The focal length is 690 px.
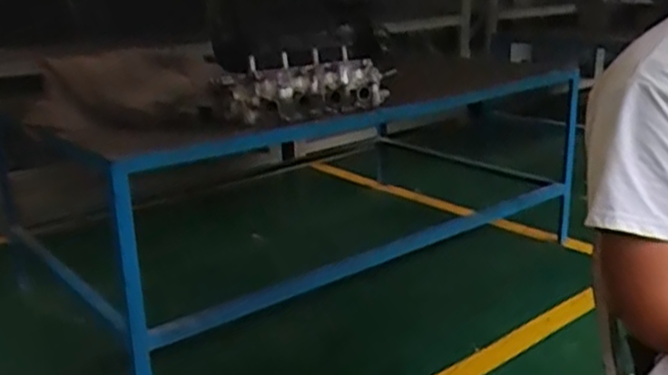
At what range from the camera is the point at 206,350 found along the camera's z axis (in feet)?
5.54

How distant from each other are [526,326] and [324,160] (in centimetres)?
115.1

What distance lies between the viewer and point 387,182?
2.98 metres

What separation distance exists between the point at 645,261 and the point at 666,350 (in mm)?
147

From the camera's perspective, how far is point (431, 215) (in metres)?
2.75

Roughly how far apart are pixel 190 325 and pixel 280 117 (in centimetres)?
53.9

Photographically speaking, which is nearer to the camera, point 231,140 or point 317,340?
point 231,140

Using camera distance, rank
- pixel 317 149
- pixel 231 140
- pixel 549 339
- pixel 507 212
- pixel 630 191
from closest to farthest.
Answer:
1. pixel 630 191
2. pixel 231 140
3. pixel 549 339
4. pixel 507 212
5. pixel 317 149

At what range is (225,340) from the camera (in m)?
1.68

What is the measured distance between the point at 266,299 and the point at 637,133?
1147 millimetres

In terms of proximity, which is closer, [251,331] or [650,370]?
[650,370]

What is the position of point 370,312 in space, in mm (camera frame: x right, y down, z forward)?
(100, 342, 1883)

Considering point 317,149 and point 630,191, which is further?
point 317,149

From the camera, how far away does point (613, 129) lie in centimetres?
80.0

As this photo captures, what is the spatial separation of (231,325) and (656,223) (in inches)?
43.44

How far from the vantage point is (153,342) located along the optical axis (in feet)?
5.28

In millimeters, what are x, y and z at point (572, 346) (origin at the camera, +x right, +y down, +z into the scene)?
(655, 438, 1904)

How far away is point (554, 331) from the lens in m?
2.01

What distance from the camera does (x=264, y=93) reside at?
62.80 inches

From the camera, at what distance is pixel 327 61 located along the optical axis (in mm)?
1705

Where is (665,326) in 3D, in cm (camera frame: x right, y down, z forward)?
(40.0, 16.8, 83.5)

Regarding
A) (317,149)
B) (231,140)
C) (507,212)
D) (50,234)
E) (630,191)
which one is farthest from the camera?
(317,149)

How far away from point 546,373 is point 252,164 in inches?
56.18
